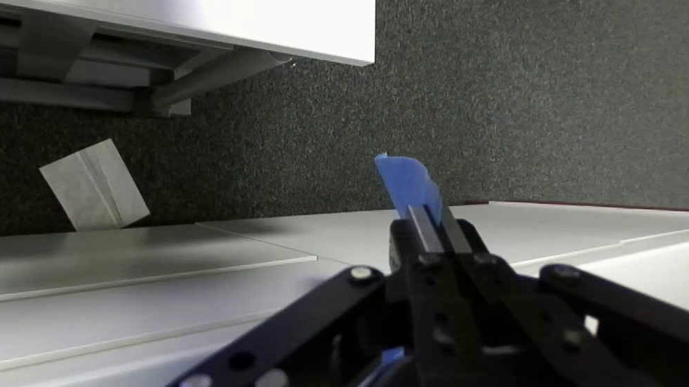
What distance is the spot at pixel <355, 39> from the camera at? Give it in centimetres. 54.7 cm.
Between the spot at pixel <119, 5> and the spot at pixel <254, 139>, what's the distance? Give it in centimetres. 89.0 cm.
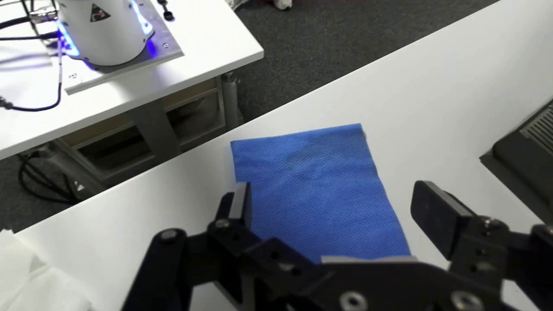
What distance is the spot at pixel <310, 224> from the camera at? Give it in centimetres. 37.9 cm.
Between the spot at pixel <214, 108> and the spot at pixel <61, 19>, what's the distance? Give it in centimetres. 62.2 cm.
